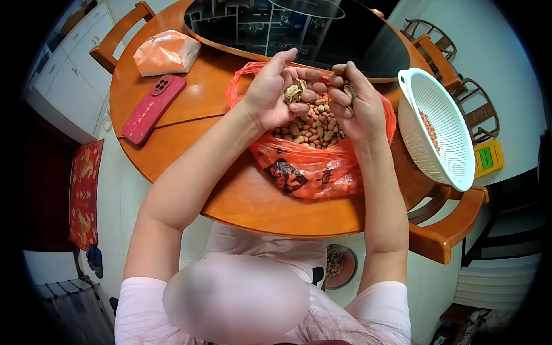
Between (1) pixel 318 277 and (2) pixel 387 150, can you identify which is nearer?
(2) pixel 387 150

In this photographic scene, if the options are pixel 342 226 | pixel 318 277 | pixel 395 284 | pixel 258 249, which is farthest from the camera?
pixel 258 249

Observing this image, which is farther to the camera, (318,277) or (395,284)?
(318,277)

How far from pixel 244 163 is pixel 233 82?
0.442 ft

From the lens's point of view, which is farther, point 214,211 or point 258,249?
point 258,249

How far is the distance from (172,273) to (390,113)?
420mm

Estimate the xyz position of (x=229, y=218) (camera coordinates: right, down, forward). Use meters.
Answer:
(-0.081, 0.067, 0.259)

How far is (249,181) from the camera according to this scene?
278mm

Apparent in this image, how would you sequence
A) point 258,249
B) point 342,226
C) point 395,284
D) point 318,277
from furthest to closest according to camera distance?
1. point 258,249
2. point 318,277
3. point 342,226
4. point 395,284

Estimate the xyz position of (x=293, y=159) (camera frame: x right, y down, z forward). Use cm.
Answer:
(1.8, -2.4, 26.7)

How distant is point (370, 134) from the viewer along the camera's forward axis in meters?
0.208

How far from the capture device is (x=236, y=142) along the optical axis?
0.700 feet

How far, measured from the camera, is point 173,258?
191mm

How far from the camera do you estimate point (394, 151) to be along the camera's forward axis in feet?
1.093

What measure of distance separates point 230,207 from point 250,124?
133mm

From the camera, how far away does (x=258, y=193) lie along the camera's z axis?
0.276m

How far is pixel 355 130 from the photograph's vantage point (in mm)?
222

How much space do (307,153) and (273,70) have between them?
123mm

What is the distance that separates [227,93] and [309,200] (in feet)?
0.720

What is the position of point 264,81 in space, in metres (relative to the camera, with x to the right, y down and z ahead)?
(-0.020, -0.110, 0.185)

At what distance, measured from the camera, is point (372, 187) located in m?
0.235

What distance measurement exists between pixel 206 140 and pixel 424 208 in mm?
580

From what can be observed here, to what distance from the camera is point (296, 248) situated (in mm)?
514
